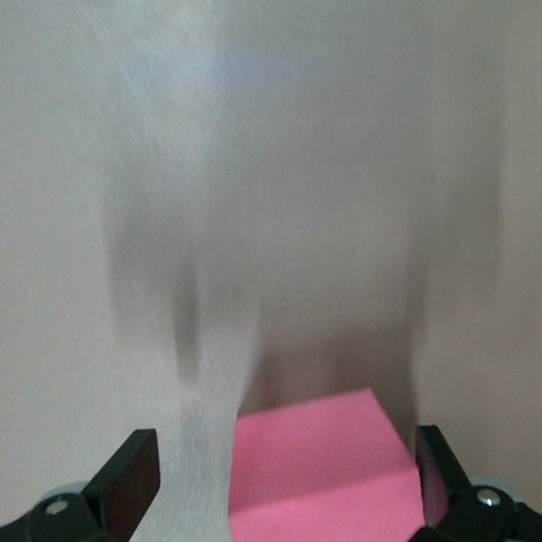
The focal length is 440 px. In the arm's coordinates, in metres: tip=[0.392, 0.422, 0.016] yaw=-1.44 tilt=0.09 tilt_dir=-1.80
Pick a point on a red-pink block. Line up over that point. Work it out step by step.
Red-pink block: pixel (325, 471)
Where the gripper would land: (287, 431)
Gap right in the image: about 0.011 m
Gap up in the image: about 0.002 m
Image right, in the arm's axes = (cos(yaw), sin(yaw)) = (cos(-1.44), sin(-1.44)) = (0.130, -0.991)
Image up, in the arm's axes = (-sin(yaw), cos(yaw)) = (0.991, 0.130)
Move = gap right * image right + gap up * image up = 0.011 * (0.130, -0.991) + 0.002 * (0.991, 0.130) = (0.003, -0.011) m
Target = tip + move = (0.392, 0.422) + (0.003, -0.011) = (0.395, 0.411) m
Length of the move = sqrt(0.003^2 + (-0.011)^2) = 0.011 m
Lined up before the move (within 0.02 m)? 0.011 < 0.02, so yes
